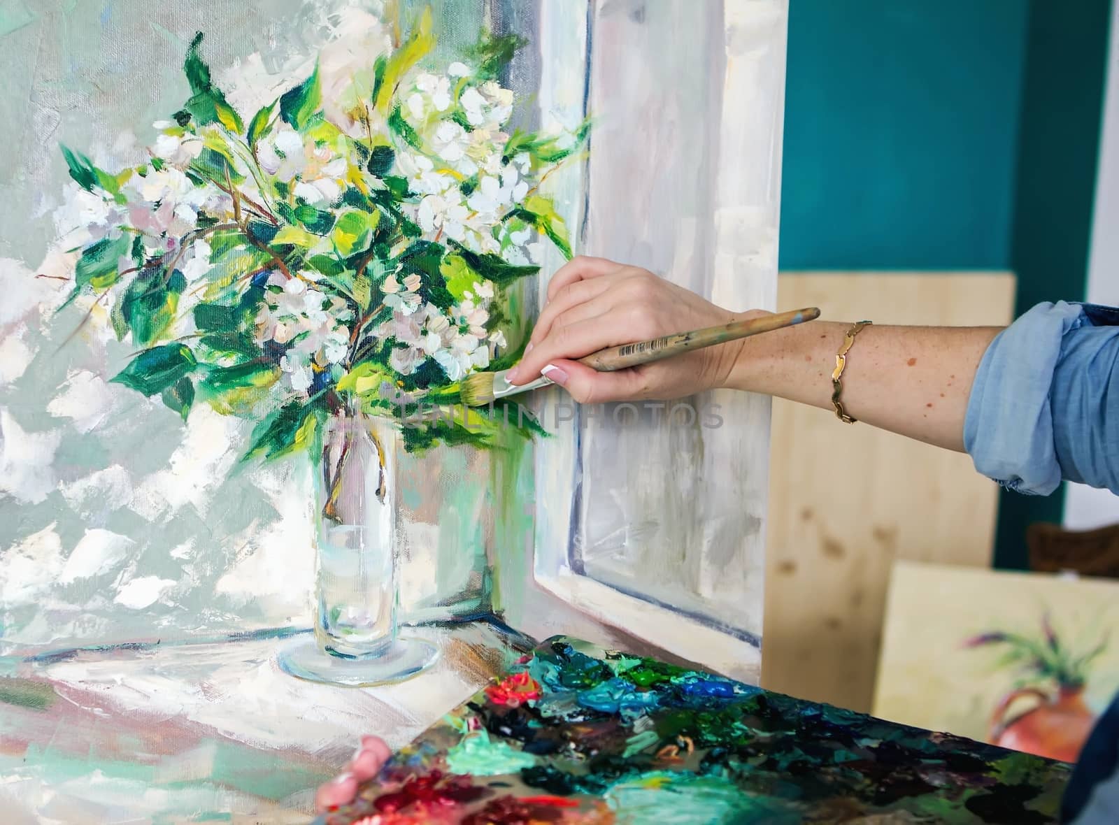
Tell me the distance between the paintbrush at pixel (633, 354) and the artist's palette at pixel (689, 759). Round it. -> Measured point to point, the paintbrush at pixel (633, 354) and the artist's palette at pixel (689, 759) are 24 centimetres apart.
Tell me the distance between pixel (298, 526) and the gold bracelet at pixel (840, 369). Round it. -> Measured point to point, pixel (298, 526) and the gold bracelet at pixel (840, 369) are 37 centimetres apart.
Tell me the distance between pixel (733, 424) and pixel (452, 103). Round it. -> Measured point to point, pixel (733, 424) and pixel (452, 103) are 29 centimetres apart.
